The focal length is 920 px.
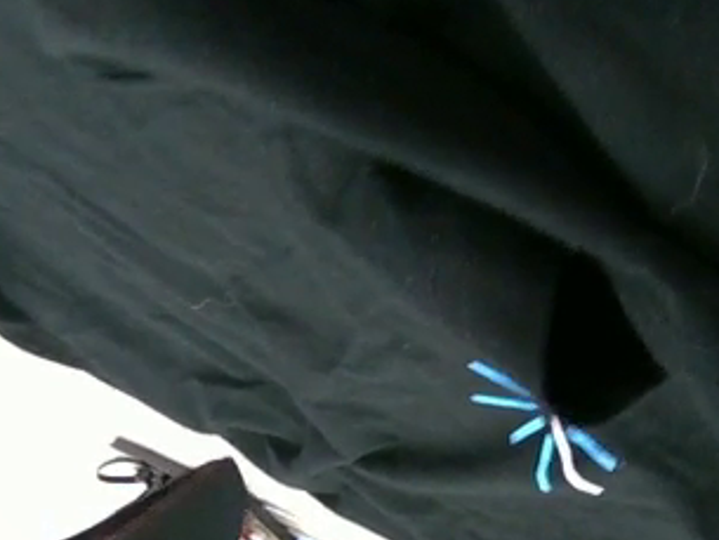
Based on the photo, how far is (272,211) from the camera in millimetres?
261

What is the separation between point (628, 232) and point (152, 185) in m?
0.207

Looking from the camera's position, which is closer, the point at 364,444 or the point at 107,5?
the point at 107,5

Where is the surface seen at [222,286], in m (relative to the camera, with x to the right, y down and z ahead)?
(-0.045, 0.006, 0.324)

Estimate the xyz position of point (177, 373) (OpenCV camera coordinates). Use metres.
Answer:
(-0.081, 0.048, 0.428)

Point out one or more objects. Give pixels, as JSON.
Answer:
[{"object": "starburst", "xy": [541, 425]}]

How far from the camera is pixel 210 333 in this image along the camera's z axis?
377 mm

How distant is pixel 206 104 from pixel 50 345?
0.943 feet

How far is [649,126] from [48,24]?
10.8cm

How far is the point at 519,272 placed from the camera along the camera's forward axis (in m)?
0.134

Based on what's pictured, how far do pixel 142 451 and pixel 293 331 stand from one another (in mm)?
449

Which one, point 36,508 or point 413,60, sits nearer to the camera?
point 413,60

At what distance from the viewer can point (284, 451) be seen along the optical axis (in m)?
0.401

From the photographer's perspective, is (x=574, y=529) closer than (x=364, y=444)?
Yes

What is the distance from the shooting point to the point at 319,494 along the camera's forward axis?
0.432 meters

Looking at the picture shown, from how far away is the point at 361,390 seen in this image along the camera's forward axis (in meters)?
0.310

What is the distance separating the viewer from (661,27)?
0.101 metres

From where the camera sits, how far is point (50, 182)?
356 mm
